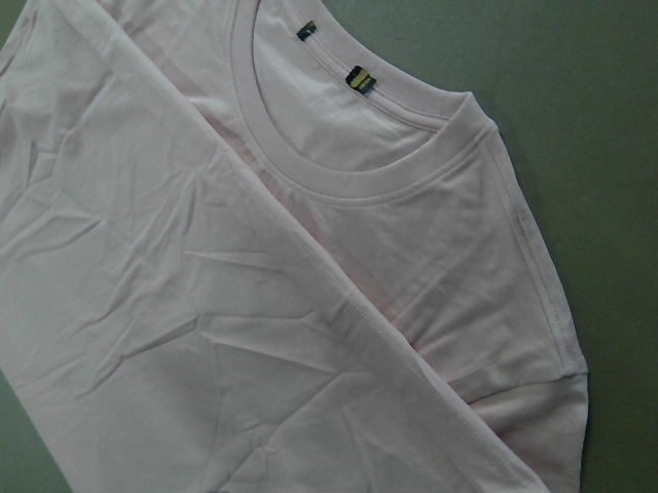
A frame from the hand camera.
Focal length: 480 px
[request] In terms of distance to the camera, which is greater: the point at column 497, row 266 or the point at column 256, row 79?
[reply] point at column 256, row 79
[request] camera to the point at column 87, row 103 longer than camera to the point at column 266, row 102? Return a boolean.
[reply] True
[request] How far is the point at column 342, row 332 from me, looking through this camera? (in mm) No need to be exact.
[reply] 280
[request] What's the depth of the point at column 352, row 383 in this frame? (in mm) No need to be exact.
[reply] 280
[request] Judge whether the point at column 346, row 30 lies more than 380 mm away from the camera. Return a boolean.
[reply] False
